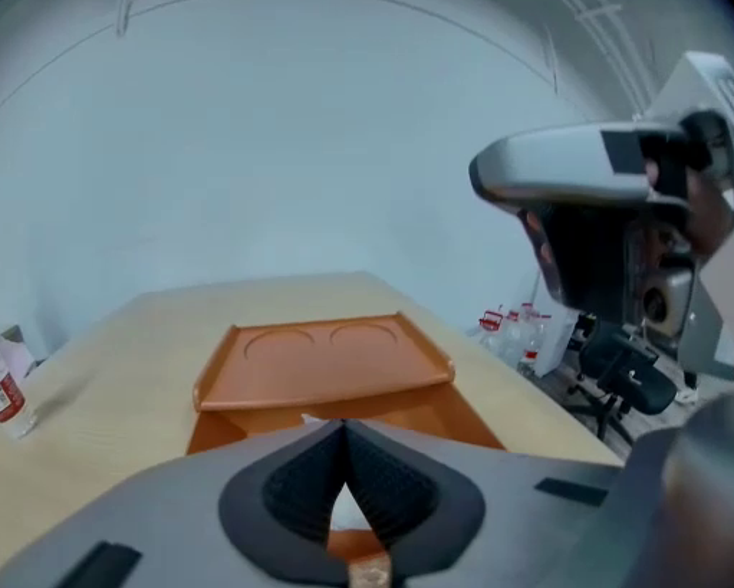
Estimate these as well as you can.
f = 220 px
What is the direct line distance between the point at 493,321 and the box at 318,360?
approximately 112.0 centimetres

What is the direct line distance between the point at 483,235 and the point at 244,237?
approximately 116.7 centimetres

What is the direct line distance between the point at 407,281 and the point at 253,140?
approximately 88.0 centimetres

